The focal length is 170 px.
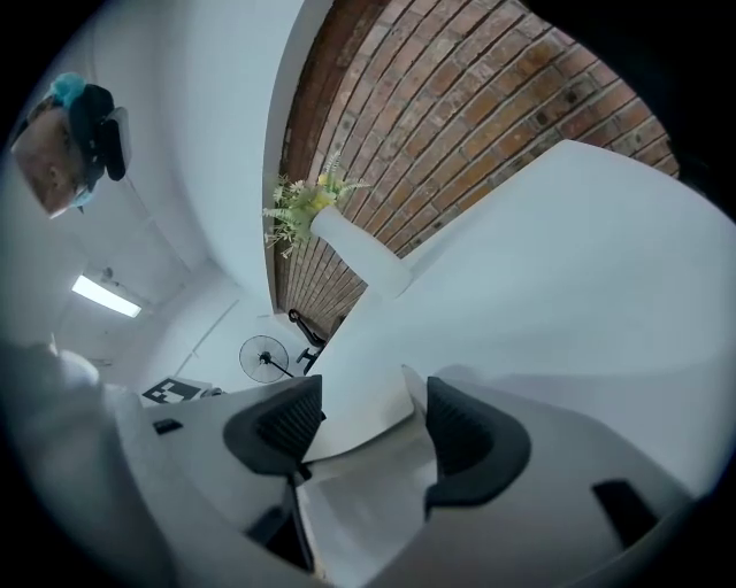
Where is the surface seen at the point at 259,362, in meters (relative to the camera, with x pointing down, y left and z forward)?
(1.177, 1.821, 2.487)

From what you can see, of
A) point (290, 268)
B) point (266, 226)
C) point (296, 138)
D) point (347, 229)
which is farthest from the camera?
point (290, 268)

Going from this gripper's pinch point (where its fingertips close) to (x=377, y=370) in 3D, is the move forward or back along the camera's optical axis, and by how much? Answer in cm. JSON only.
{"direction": "forward", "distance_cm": 11.6}

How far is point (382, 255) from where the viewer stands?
1.135ft

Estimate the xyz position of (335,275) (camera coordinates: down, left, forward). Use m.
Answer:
(-0.116, 0.232, 1.179)

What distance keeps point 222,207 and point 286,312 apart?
219.4 centimetres

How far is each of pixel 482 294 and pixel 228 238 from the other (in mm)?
1986

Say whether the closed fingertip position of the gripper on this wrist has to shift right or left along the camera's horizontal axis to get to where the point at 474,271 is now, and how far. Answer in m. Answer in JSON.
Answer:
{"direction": "right", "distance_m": 0.138}

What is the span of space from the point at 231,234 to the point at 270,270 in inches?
19.22

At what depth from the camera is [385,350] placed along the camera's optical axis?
24.3 cm

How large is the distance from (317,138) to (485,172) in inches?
23.59

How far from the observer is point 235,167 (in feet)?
2.056

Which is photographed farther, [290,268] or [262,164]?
[290,268]

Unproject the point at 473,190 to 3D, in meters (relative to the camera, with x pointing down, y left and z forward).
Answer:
(-0.303, -0.310, 0.426)

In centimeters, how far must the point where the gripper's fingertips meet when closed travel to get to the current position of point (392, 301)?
27.0

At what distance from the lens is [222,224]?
1221 mm

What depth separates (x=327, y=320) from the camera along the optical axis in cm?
201.6

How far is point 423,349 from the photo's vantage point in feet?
0.579

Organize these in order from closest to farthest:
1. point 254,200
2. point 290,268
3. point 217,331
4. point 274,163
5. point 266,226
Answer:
1. point 274,163
2. point 254,200
3. point 266,226
4. point 290,268
5. point 217,331

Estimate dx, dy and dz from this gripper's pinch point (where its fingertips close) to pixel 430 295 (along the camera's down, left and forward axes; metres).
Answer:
(-0.047, -0.099, 0.142)

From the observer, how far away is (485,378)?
0.321 ft

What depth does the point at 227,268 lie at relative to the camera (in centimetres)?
238.5

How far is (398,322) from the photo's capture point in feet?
0.905

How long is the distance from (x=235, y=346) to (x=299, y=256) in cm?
253.2

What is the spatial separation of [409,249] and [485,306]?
606mm

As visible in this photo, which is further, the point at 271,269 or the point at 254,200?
the point at 271,269
